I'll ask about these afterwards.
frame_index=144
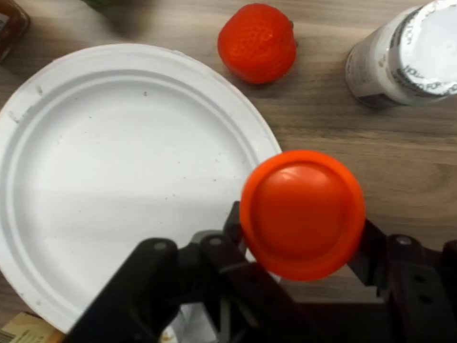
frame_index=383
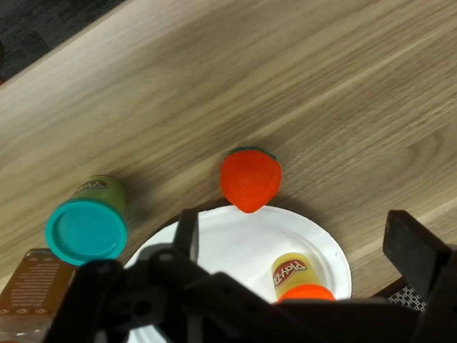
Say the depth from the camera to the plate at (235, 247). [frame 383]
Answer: The depth is 31.4 centimetres.
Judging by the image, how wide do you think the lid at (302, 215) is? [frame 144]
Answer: 5.3 centimetres or so.
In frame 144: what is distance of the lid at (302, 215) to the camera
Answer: Roughly 14.7 centimetres from the viewpoint.
